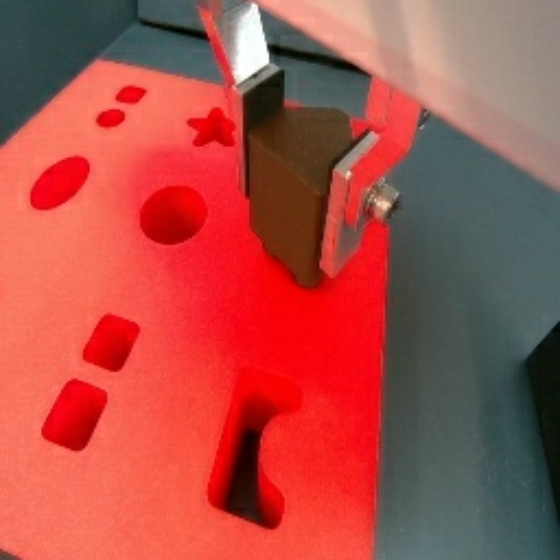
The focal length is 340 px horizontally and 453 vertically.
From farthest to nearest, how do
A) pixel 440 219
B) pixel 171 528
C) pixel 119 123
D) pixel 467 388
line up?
1. pixel 440 219
2. pixel 119 123
3. pixel 467 388
4. pixel 171 528

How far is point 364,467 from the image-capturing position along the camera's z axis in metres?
0.12

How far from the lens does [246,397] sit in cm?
14.9

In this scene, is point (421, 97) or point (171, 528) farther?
point (171, 528)

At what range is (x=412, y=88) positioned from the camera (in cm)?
7.1

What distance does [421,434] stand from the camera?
7.16 inches

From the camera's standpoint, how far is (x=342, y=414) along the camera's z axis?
13.2 cm

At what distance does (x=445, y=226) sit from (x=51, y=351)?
0.865ft

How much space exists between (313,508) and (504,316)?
182 millimetres

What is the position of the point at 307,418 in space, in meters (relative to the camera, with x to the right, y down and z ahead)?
(0.013, 0.039, 0.131)

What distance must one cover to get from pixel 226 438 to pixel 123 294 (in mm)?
68

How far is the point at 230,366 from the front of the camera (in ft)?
0.46

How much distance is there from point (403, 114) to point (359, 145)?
0.02 metres

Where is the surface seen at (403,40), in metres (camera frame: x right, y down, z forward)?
(0.026, -0.037, 0.069)

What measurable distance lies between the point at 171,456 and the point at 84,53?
37.0 cm

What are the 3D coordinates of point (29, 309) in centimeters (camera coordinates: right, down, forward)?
(-10.7, 0.9, 14.9)

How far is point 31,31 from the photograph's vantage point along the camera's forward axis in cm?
30.4

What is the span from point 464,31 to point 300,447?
105 millimetres

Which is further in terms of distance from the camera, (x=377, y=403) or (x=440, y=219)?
(x=440, y=219)

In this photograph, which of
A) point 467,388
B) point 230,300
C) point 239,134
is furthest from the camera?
point 467,388

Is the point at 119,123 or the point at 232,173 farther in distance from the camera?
the point at 119,123

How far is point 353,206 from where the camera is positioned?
11.2cm

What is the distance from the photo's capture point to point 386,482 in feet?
0.55
